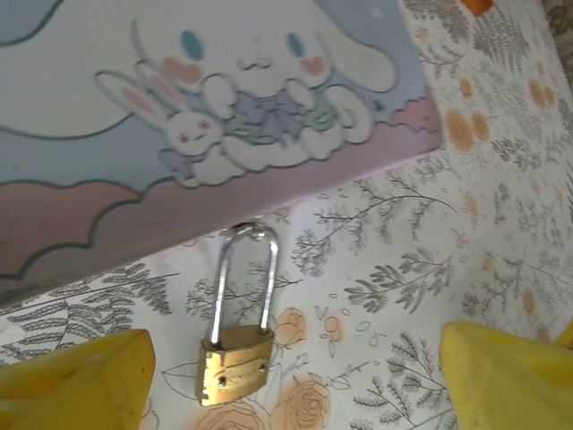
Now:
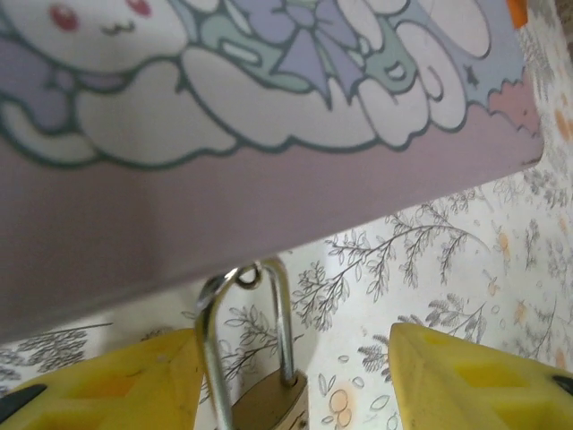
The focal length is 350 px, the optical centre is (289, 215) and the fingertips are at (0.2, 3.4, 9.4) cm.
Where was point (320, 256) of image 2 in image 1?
[311, 225]
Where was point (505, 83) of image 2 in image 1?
[409, 102]
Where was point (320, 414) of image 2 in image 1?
[318, 332]
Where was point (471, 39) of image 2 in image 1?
[379, 81]
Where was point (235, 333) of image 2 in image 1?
[254, 278]
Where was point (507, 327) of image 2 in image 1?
[474, 273]
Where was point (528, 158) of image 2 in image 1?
[426, 148]
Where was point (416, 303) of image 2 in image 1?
[390, 255]
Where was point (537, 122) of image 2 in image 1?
[438, 120]
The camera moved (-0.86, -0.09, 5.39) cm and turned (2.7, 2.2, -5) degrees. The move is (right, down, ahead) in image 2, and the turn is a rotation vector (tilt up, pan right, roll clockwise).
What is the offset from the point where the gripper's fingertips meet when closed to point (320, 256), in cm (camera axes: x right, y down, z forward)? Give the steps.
Same point in image 1: (311, 225)
Lens distortion: small
Without the rotation = (311, 225) rotated by (-2.7, -2.2, 5) degrees = (296, 243)
Parallax in x = 296 - 320 = -24 px
Pixels from centre = 296 - 289 = 7 px
Depth = (focal length * move right - pixels from centre * move ahead) / parallax = (350 * (-0.86) - 7 * 5.39) / (-24) = (-301 - 37.73) / (-24) = -338.73 / (-24) = 14.1 cm
Right of the camera = (x - centre x) * depth / focal length = (320 - 289) * 14.1 / 350 = 1.2 cm
Down from the camera = (y - centre y) * depth / focal length = (256 - 215) * 14.1 / 350 = 1.7 cm
From the fingertips = (right, down, depth) - fingertips = (1.2, 1.7, 14.1) - (0.2, 3.4, 9.4) = (1.0, -1.7, 4.7) cm
Between the fingers? no
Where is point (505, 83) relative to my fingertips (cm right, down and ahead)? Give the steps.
Same point in image 1: (409, 102)
Lens distortion: small
Without the rotation = (409, 102) rotated by (-2.7, -2.2, 5) degrees = (401, 131)
Parallax in x = 401 - 505 = -104 px
Pixels from centre = 401 - 289 = 112 px
Depth = (focal length * move right - pixels from centre * move ahead) / parallax = (350 * (-0.86) - 112 * 5.39) / (-104) = (-301 - 603.68) / (-104) = -904.68 / (-104) = 8.7 cm
Right of the camera = (x - centre x) * depth / focal length = (505 - 289) * 8.7 / 350 = 5.4 cm
Down from the camera = (y - centre y) * depth / focal length = (83 - 215) * 8.7 / 350 = -3.3 cm
From the fingertips = (right, down, depth) - fingertips = (5.4, -3.3, 8.7) - (0.2, 3.4, 9.4) = (5.2, -6.7, -0.7) cm
Between the fingers? no
